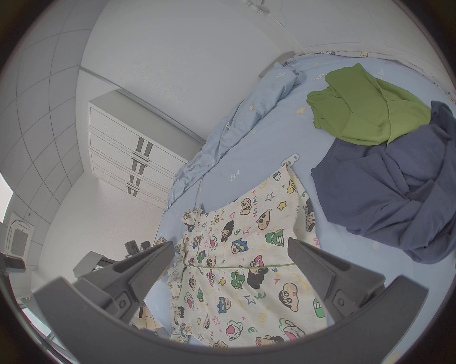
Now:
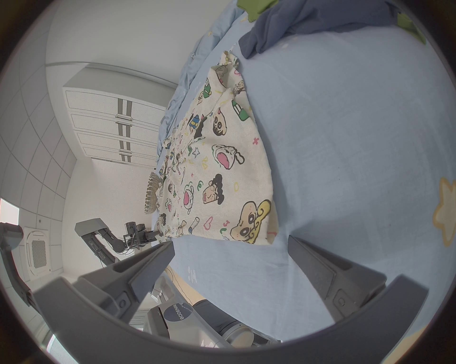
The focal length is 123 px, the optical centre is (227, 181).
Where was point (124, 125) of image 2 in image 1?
[139, 163]
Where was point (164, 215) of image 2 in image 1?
[182, 308]
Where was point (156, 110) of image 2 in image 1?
[175, 159]
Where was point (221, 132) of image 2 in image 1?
[289, 306]
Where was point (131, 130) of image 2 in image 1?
[145, 170]
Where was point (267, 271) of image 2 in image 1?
out of view
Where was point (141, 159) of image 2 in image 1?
[147, 197]
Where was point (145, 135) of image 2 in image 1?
[157, 178]
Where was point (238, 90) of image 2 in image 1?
hidden
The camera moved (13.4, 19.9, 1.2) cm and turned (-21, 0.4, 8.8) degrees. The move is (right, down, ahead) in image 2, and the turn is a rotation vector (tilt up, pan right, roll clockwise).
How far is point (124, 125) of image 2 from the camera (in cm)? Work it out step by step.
In image 1: (139, 163)
Lens distortion: too large to triangulate
Depth ≈ 128.4 cm
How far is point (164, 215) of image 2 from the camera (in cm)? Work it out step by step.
In image 1: (182, 308)
Lens distortion: too large to triangulate
Depth ≈ 41.9 cm
